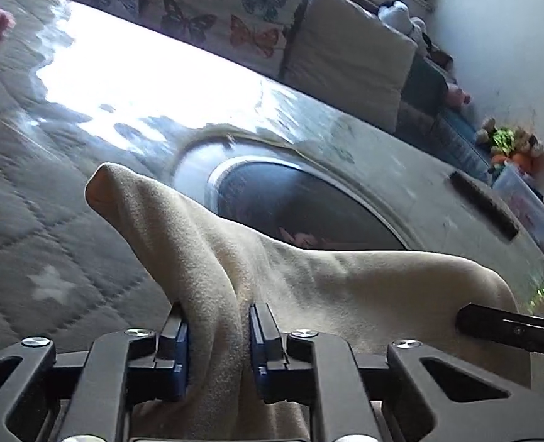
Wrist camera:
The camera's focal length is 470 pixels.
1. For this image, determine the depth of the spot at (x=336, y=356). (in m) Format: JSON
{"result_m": 0.097}
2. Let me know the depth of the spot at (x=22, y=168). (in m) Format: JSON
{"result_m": 0.260}
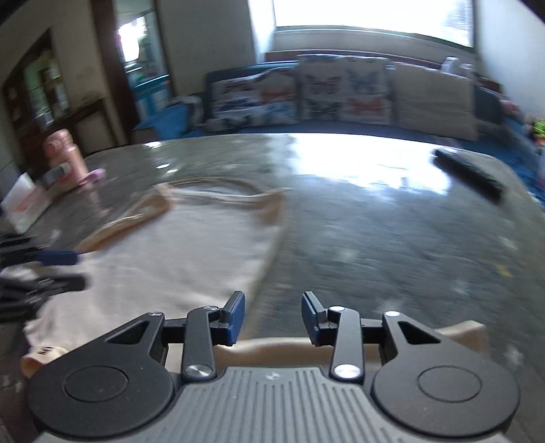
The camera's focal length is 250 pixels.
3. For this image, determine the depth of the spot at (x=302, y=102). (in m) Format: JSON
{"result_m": 1.489}
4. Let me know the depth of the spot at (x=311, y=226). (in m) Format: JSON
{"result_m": 0.282}
